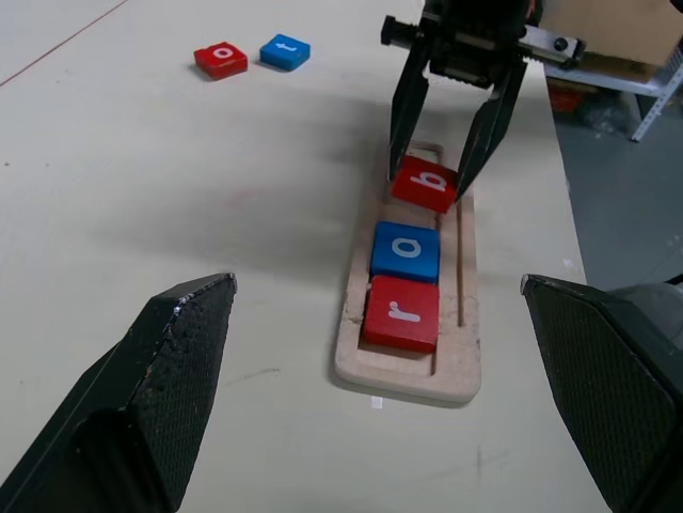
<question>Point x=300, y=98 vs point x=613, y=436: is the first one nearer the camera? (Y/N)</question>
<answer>N</answer>
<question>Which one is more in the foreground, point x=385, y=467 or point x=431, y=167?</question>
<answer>point x=385, y=467</answer>
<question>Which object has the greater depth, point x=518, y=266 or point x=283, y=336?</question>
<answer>point x=518, y=266</answer>
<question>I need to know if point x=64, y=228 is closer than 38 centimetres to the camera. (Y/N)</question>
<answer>Y</answer>
